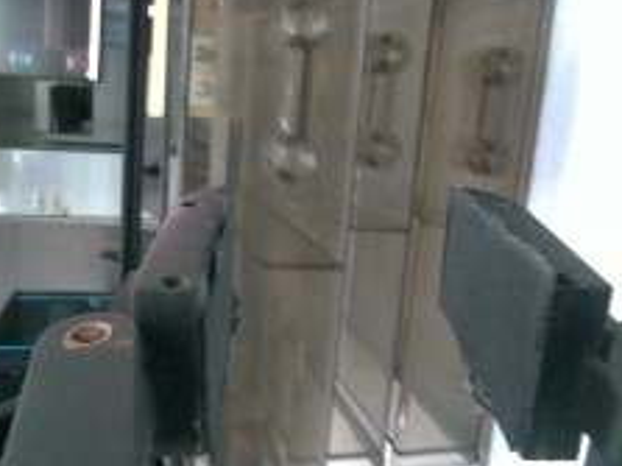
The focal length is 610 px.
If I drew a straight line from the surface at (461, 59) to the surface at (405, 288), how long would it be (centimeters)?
Roughly 6.7cm in a straight line.
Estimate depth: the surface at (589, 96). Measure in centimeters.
Depth: 16.3cm.
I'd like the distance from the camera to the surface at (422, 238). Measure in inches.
Close to 7.1in.
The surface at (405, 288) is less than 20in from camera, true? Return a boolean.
true
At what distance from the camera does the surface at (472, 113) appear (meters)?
Roughly 0.175m.
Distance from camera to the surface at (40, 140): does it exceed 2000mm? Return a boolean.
true
